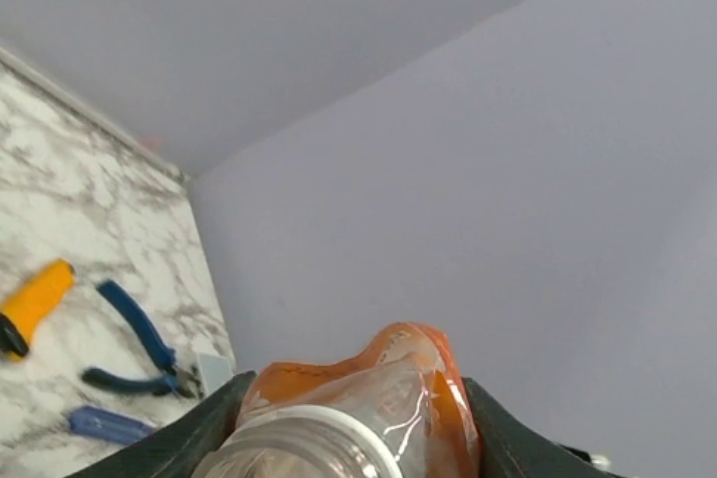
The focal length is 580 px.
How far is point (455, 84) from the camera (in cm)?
80.6
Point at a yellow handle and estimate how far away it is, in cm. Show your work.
Location: (12, 328)
Edges: (15, 294), (46, 315)
Span in pixels = √((46 − 15)² + (315 − 294)²) = 37 px
Actual span ≈ 2.8 cm
Distance = focal length × actual span / span in pixels = 580 × 2.8 / 37 = 43.9 cm
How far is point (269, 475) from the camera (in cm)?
9.5
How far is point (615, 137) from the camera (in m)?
0.720
